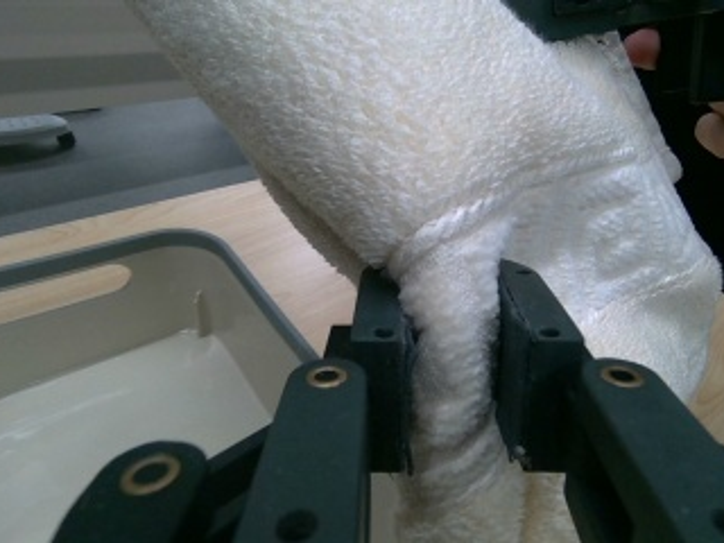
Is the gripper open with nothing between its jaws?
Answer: No, it is not.
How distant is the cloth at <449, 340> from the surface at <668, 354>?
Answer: 3.1 inches.
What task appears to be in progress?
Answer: Handling or folding a towel.
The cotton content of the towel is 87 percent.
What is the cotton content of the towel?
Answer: The cotton content of the towel is 87 percent.
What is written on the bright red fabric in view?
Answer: The fabric is white rather than red, and no legible writing can be seen on it.
